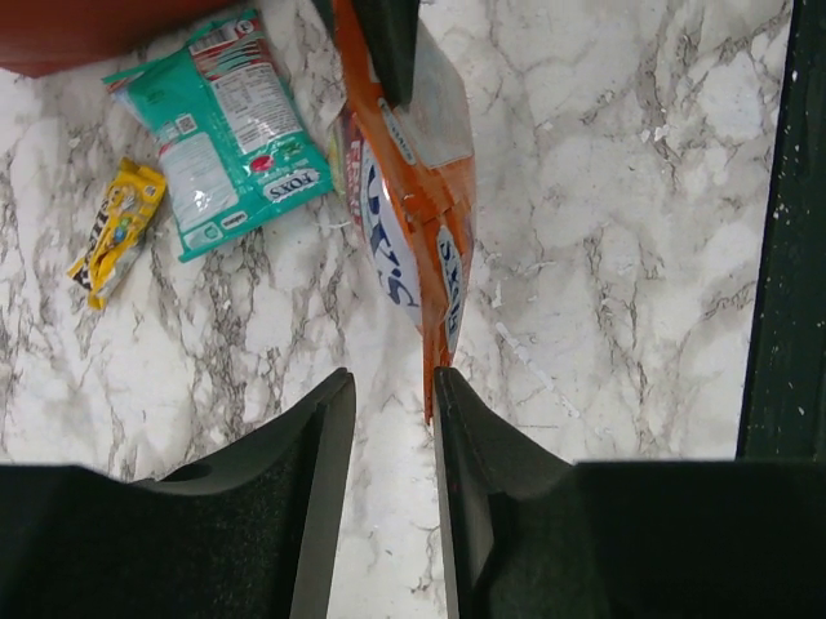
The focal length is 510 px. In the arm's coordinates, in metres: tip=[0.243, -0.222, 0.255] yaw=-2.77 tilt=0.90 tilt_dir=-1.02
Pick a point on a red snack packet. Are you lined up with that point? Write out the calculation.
Red snack packet: pixel (403, 160)
Where the gripper would land, going straight down: (474, 343)
Offset right in the image ≈ 0.002 m
Offset up in the image ≈ 0.067 m
Image right, in the arm's axes = (cos(yaw), sin(yaw)) = (cos(-2.77), sin(-2.77)) = (-0.932, -0.363)
Image up, in the arm's axes = (-sin(yaw), cos(yaw)) = (0.363, -0.932)
Move = offset right × image right + offset up × image up = 0.002 × (-0.932, -0.363) + 0.067 × (0.363, -0.932) = (0.022, -0.063) m
New position = tip + move = (0.243, -0.222) + (0.022, -0.063) = (0.265, -0.285) m
Distance to move = √(0.022² + (-0.063)²) = 0.067 m
Lined up (within 0.02 m)? 0.067 ≥ 0.02, so no
